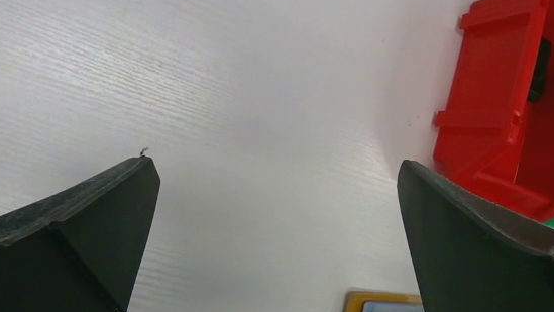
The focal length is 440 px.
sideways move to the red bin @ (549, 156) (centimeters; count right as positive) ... 23.1
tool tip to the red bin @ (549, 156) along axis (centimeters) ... 13.6
